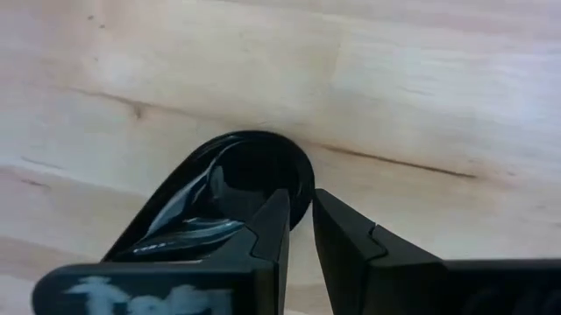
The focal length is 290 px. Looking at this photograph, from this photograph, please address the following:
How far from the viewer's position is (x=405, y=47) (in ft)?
0.339

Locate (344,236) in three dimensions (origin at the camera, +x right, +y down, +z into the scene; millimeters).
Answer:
(16, 20, 71)

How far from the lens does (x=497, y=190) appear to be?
0.359ft

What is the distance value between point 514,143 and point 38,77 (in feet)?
0.678

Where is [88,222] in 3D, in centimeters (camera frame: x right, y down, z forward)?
(-10.2, 3.6, 15.1)

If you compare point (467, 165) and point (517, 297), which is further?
point (467, 165)

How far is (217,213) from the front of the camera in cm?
11.8

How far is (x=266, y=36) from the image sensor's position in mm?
111

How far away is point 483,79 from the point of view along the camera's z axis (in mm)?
101

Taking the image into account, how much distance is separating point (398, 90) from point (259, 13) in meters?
0.060

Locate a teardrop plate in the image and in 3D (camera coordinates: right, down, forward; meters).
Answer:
(237, 188), at (-0.017, 0.014, 0.119)

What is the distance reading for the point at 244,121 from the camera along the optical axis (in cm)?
12.2

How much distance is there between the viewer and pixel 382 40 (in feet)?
0.342

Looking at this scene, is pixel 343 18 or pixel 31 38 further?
pixel 31 38

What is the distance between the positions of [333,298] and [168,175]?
3.60 inches

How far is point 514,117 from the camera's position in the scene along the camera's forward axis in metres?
0.102

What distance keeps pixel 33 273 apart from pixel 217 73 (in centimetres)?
16.7

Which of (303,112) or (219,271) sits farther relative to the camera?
(303,112)
